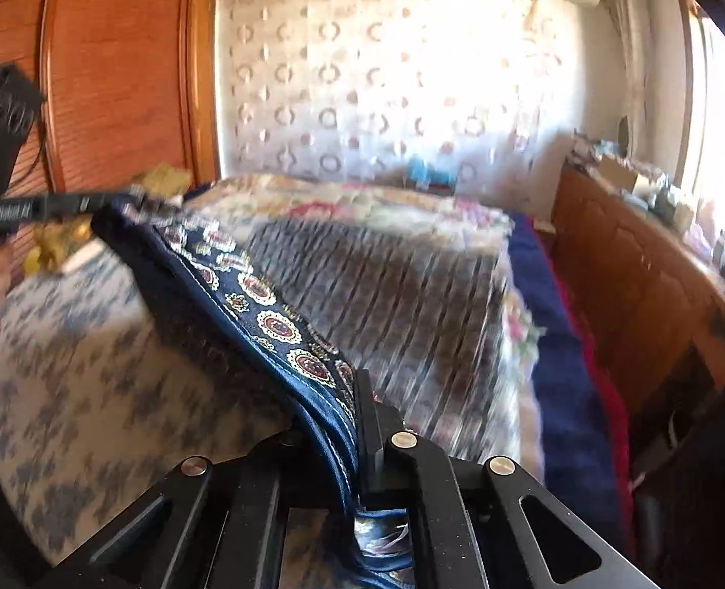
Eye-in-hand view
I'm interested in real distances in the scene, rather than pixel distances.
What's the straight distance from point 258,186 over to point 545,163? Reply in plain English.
I'd say 1.77 m.
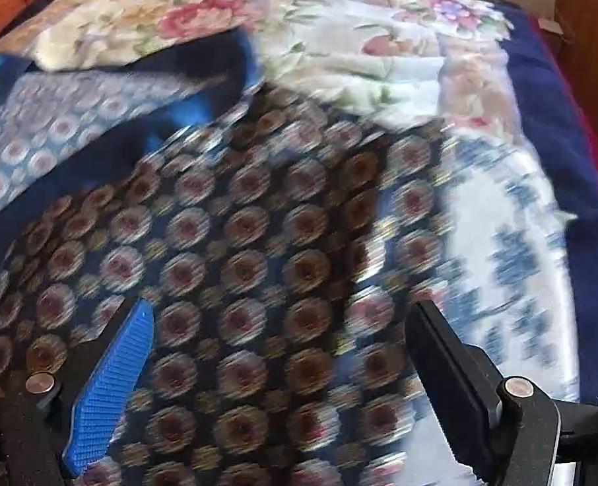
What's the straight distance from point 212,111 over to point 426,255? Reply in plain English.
I'd say 0.13 m.
